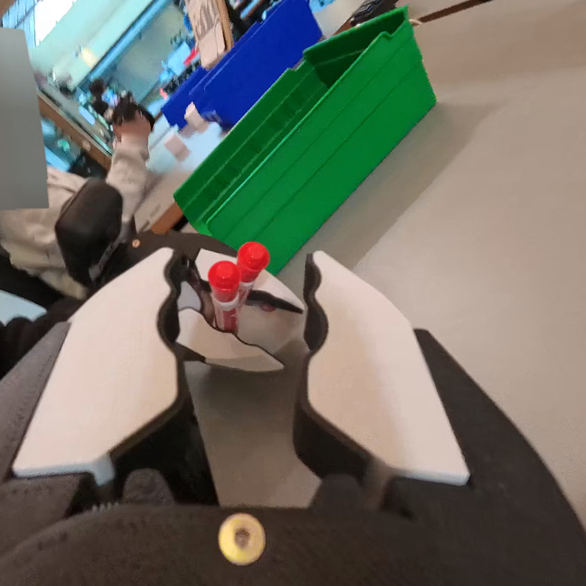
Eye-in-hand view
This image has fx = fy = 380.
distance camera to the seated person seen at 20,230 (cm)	90
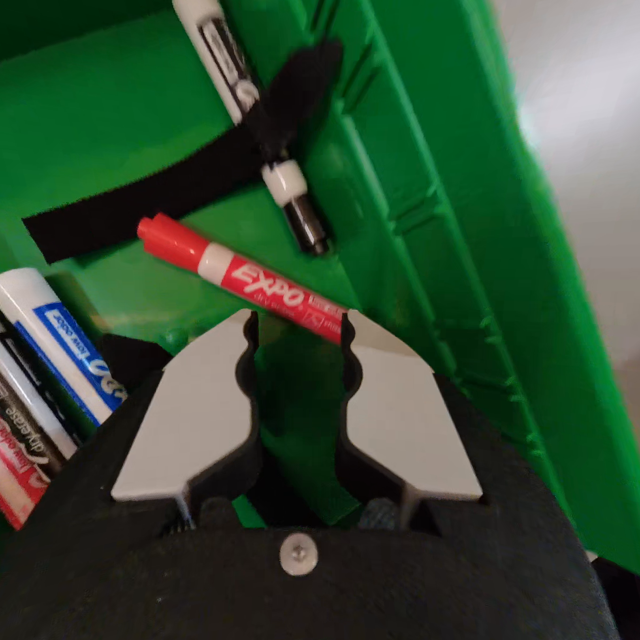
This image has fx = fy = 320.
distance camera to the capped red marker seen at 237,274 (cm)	14
